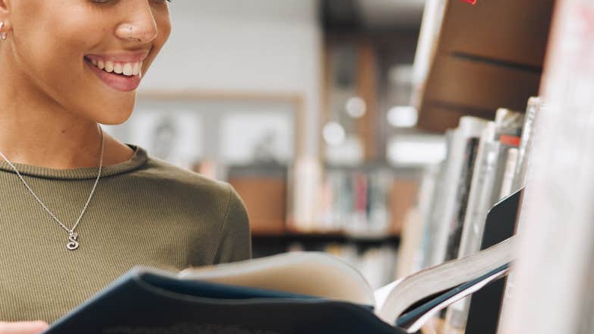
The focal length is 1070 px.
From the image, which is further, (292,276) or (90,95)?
(90,95)

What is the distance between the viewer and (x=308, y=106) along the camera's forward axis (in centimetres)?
643

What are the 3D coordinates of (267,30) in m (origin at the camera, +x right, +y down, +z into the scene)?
(-0.18, -0.80, 6.46)

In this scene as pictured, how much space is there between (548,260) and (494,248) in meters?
0.32

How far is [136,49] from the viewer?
1169 mm

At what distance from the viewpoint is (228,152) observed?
20.5 feet

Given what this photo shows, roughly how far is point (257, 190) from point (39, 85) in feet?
11.2

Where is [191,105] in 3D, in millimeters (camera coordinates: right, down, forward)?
(-623, -356, 6316)

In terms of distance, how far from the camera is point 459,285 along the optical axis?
0.79 metres

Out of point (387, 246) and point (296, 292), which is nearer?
point (296, 292)

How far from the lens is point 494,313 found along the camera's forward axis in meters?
1.00

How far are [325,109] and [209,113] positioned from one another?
43.5 inches

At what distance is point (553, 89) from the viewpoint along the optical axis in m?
0.55

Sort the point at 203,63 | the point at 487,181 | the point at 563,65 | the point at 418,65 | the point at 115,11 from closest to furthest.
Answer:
the point at 563,65 → the point at 115,11 → the point at 487,181 → the point at 418,65 → the point at 203,63

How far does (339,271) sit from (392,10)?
652 centimetres

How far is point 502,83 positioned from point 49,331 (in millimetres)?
1320

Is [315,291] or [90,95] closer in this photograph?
[315,291]

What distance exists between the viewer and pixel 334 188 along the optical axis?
4.44m

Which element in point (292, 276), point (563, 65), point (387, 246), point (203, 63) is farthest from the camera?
point (203, 63)

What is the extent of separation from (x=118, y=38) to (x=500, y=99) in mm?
1067

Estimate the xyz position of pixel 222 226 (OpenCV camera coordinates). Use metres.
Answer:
(-0.09, 0.07, 1.26)

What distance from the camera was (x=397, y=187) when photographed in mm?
4525

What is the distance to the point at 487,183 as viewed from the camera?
136 cm
